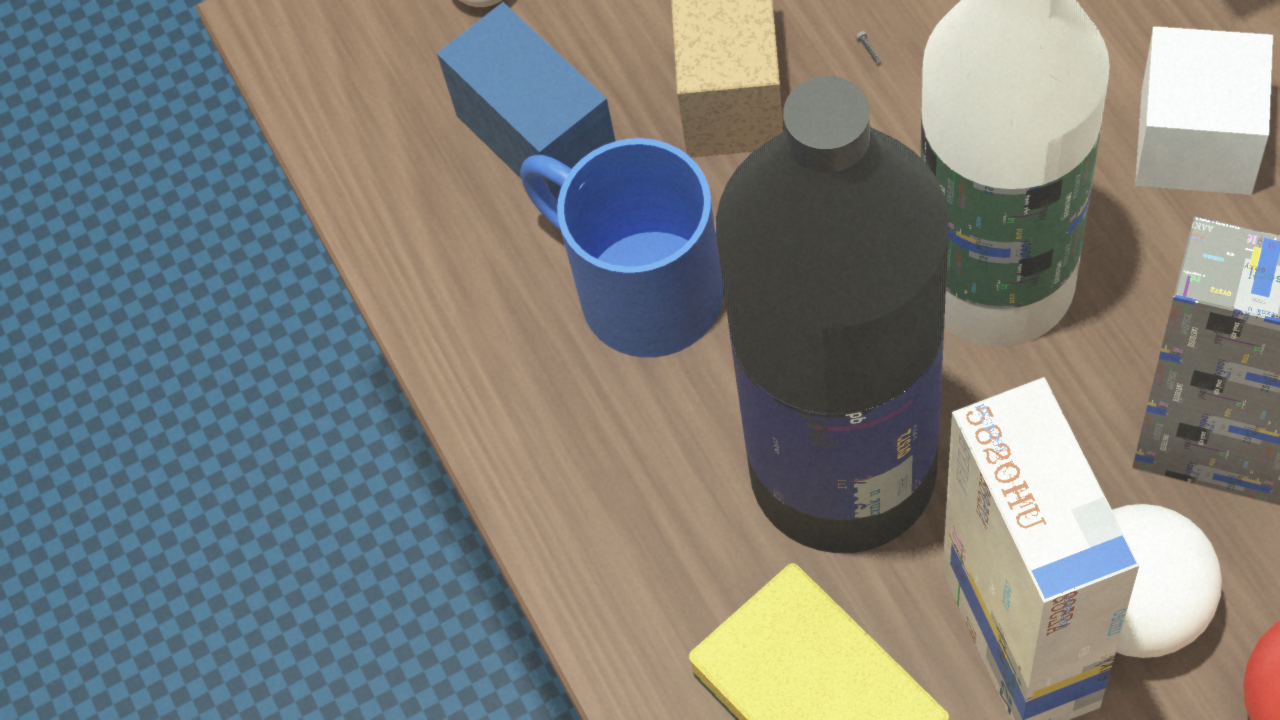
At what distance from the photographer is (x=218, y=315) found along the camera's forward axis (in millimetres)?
1904

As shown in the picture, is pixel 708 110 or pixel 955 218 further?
pixel 708 110

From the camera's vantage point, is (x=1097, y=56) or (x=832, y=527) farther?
(x=832, y=527)

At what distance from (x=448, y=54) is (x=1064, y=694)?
43.1 centimetres

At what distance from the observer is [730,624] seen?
3.314ft

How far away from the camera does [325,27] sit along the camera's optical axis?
47.47 inches

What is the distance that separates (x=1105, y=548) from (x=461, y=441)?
1.172 feet

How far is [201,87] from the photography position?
2.01m

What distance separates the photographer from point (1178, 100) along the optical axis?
1.07 meters

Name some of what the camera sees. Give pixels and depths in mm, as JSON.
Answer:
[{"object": "box", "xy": [1034, 555], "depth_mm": 850}, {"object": "bolt", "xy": [867, 45], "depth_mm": 1163}]

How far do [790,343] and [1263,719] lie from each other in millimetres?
273

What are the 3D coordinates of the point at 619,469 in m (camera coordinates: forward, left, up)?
(1.077, 0.010, -0.052)

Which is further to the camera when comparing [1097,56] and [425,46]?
[425,46]

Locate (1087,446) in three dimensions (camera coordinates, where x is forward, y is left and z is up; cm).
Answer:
(105.9, -20.9, -4.0)

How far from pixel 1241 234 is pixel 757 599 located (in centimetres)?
26.7

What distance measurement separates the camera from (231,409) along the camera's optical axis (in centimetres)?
186.4

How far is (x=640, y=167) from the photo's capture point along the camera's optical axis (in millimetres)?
1071

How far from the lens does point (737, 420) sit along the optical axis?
1.08 m
